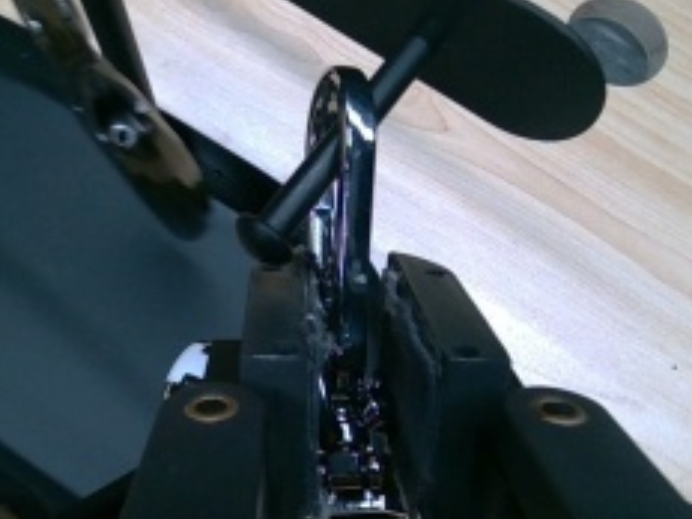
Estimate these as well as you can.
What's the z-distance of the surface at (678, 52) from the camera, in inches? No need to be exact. 13 inches
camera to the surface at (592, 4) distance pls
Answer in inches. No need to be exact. 13 inches
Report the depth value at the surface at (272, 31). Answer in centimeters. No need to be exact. 31 centimeters
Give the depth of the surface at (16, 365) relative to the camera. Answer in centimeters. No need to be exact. 25 centimeters
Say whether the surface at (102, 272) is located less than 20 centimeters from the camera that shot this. no
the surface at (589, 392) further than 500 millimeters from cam no
